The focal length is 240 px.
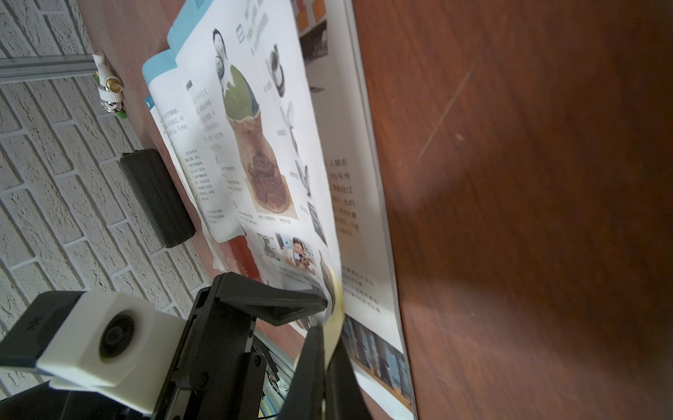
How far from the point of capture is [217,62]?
0.441 ft

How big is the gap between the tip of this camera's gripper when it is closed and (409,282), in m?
0.041

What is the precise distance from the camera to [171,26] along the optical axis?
0.171 m

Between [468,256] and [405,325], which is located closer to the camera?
[468,256]

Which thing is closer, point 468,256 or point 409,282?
point 468,256

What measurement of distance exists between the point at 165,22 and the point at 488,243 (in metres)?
0.245

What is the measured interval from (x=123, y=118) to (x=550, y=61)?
0.849 m

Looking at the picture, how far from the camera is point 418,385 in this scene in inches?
5.22

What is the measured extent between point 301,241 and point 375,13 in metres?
0.117

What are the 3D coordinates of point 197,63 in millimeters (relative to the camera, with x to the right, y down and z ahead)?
(-86, -88, 155)

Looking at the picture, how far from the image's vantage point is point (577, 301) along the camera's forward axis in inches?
2.47

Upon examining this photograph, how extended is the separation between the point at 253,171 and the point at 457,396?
16.2cm

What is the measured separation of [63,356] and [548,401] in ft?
0.640

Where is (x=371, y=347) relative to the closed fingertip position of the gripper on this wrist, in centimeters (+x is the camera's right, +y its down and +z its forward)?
(2.7, 3.3, 5.6)

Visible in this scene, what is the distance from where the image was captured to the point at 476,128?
0.205ft

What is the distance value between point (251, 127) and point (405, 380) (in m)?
0.165

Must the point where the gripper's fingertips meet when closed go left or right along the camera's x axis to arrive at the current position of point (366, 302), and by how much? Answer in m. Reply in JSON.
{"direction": "right", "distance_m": 0.021}

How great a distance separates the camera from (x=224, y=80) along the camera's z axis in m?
0.137

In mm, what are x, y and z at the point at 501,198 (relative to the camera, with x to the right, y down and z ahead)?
(48, -2, 65)

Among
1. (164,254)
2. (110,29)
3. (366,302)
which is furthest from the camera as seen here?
(164,254)

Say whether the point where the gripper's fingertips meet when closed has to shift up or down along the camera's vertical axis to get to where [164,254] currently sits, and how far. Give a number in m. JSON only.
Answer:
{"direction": "down", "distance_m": 0.081}

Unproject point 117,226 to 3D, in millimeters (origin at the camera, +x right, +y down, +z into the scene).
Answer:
(-580, 50, 650)

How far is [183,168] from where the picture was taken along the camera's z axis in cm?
24.9

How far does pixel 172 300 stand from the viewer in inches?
27.66

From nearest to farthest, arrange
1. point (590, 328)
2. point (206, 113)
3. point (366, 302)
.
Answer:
1. point (590, 328)
2. point (366, 302)
3. point (206, 113)

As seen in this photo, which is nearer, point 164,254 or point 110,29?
point 110,29

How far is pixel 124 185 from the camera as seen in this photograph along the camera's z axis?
0.668m
